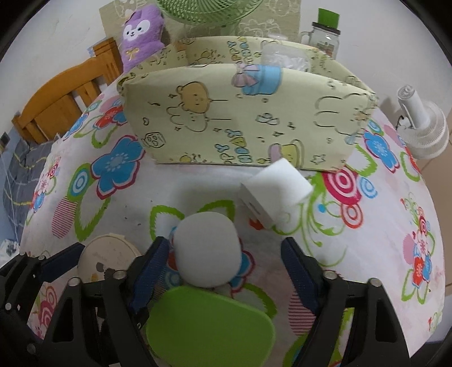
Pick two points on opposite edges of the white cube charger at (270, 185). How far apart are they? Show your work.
Actual size ≈ 3.7 cm
Edge pixels: (259, 172), (290, 209)
Size in pixels = √((290 - 259)² + (209 - 172)²) = 48 px
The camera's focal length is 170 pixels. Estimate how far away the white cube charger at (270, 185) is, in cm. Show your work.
Distance from the camera = focal length · actual size / size in pixels = 170 · 3.7 / 48 = 13.1 cm
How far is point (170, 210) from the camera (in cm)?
14.9
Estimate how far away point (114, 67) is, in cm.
36.5
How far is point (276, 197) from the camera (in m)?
0.123
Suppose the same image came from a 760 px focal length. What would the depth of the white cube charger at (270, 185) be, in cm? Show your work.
Distance from the camera = focal length · actual size / size in pixels = 760 · 3.7 / 48 = 58.6 cm
